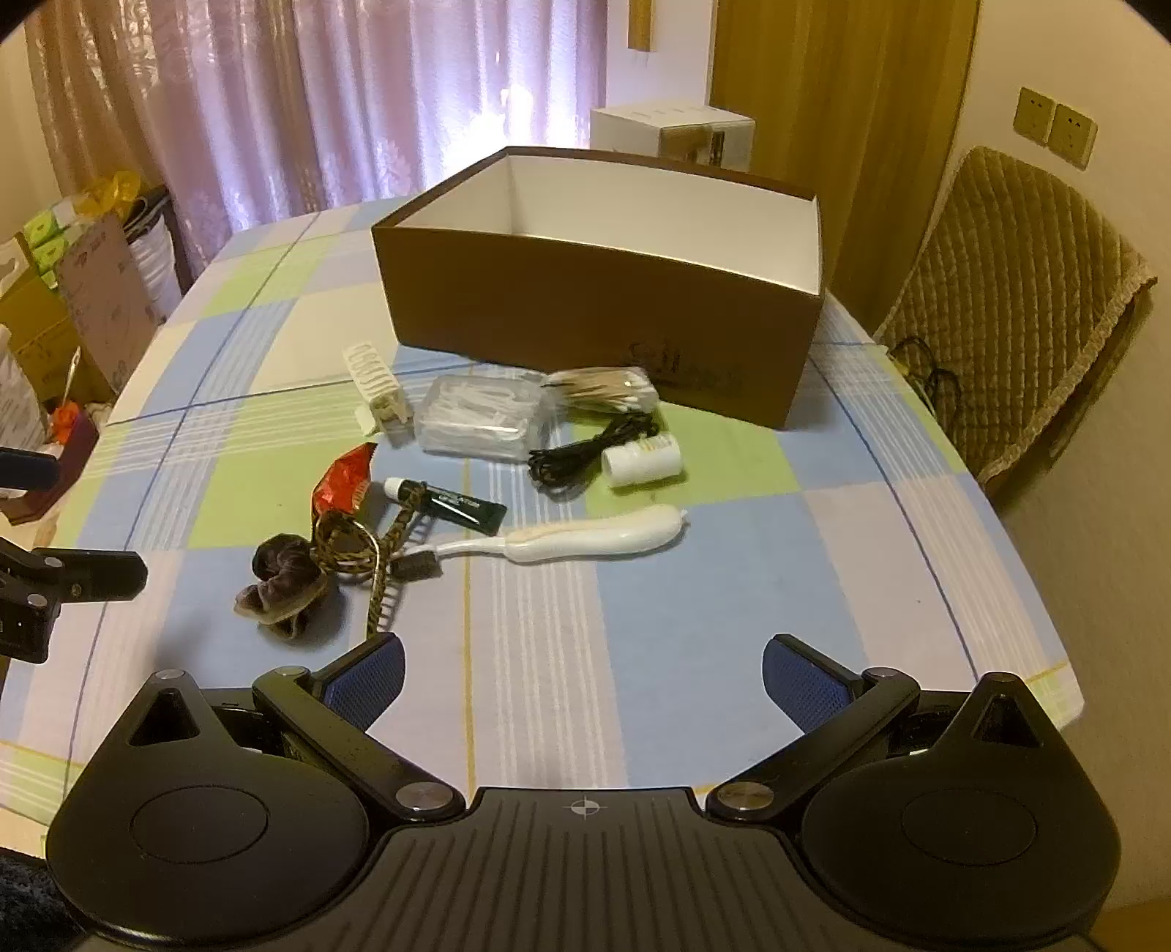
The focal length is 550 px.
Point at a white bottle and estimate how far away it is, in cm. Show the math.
Location: (645, 457)
Edges: (601, 473), (680, 451)
Size in pixels = √((680 - 601)² + (473 - 451)²) = 82 px
Real size ≈ 5.2 cm
Depth = focal length × real size / size in pixels = 550 × 5.2 / 82 = 34.9 cm
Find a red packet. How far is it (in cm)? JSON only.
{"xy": [343, 477], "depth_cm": 31.8}
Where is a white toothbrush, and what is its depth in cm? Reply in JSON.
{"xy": [577, 542], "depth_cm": 31.8}
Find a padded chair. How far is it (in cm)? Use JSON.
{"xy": [1017, 308], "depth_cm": 60.2}
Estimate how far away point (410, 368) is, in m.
0.44
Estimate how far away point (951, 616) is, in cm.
28.7
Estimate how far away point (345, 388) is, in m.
0.43
